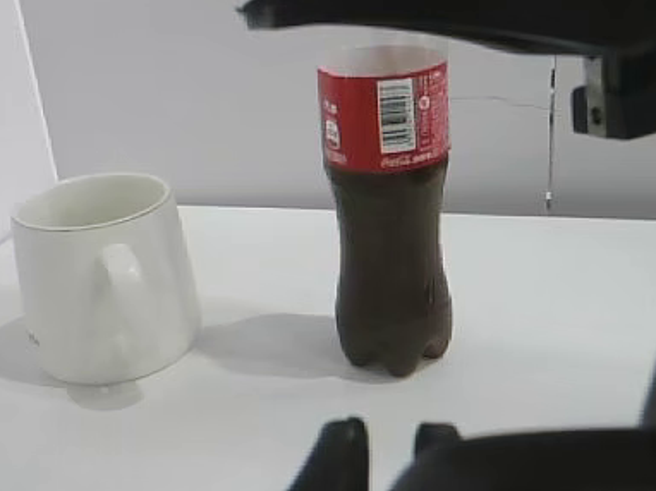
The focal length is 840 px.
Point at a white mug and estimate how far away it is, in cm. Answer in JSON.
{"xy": [100, 242], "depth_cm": 41.1}
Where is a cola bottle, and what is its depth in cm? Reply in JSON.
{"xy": [387, 91], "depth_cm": 37.4}
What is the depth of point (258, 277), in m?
0.548
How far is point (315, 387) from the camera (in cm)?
43.0
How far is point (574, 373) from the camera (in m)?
0.429
